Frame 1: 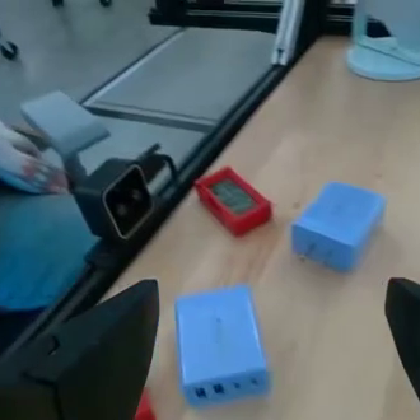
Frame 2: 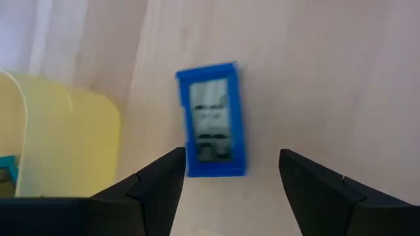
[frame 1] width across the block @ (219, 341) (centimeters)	4
